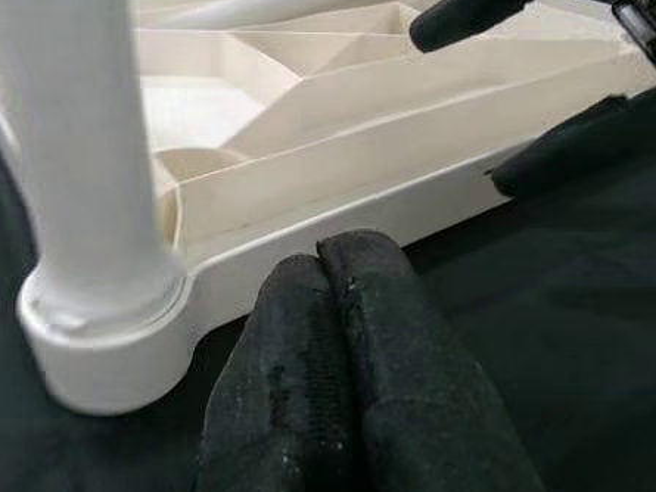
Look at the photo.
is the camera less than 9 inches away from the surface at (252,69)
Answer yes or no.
No
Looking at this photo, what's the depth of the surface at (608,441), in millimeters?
About 227 millimeters
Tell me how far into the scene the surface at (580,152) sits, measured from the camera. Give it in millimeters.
About 226 millimeters
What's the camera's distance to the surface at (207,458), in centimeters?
About 6.4 centimeters
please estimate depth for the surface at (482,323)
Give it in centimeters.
About 25.8 centimeters
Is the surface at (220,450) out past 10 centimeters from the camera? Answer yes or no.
No
